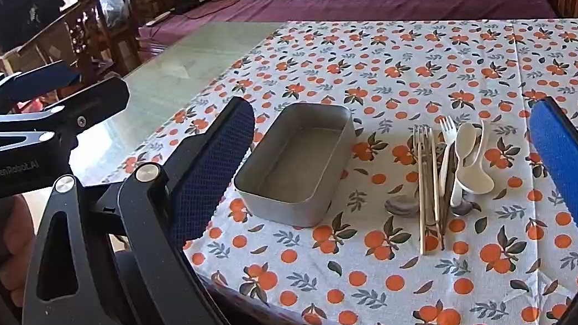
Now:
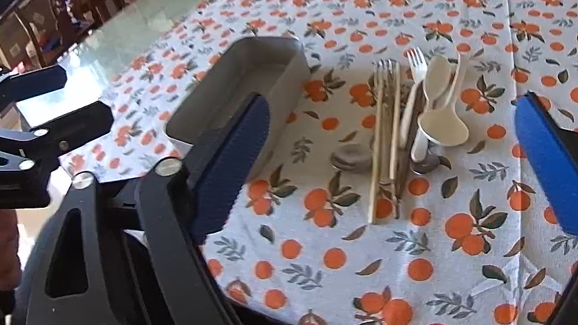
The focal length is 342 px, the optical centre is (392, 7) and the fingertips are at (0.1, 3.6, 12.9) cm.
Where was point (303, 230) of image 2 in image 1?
[366, 263]
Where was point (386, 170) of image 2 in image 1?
[430, 214]
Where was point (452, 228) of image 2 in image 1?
[485, 255]
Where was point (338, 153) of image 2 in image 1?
[391, 202]
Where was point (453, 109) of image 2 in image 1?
[480, 166]
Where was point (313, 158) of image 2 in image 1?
[367, 207]
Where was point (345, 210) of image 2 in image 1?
[399, 246]
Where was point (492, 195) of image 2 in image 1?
[514, 230]
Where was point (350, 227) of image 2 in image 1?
[405, 259]
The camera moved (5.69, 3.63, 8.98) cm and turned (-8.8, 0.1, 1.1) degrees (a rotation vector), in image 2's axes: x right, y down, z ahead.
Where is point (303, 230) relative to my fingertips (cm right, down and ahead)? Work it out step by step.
Same point in image 1: (366, 263)
Lens distortion: too large to triangulate
Estimated depth ≈ 25.5 cm
Right of the camera ≈ -8.1 cm
Down from the camera ≈ 20.4 cm
Offset = (right, down, depth) - fingertips = (-8.1, 20.4, 25.5) - (0.1, 3.6, 12.9) = (-8.2, 16.8, 12.6) cm
If I closed now, would that point be between the fingertips? no
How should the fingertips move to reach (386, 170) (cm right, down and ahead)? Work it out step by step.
Same point in image 1: (430, 214)
Lens distortion: too large to triangulate
Estimated depth ≈ 31.0 cm
Right of the camera ≈ -0.6 cm
Down from the camera ≈ 16.2 cm
Offset = (right, down, depth) - fingertips = (-0.6, 16.2, 31.0) - (0.1, 3.6, 12.9) = (-0.7, 12.6, 18.1) cm
If I closed now, would that point be between the fingertips? no
